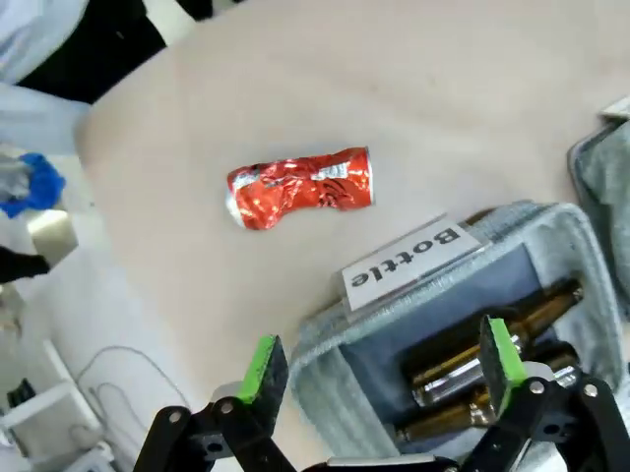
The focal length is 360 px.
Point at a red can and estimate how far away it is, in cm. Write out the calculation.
Position in the image: (300, 184)
Edges: (227, 202), (371, 177)
Span in the image = √((371 − 227)² + (202 − 177)²) = 146 px
Physical span ≈ 11.9 cm
Depth = focal length × physical span / span in the image = 360 × 11.9 / 146 = 29.3 cm
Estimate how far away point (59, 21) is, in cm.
26.8
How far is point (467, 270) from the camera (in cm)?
24.0
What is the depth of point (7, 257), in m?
0.377
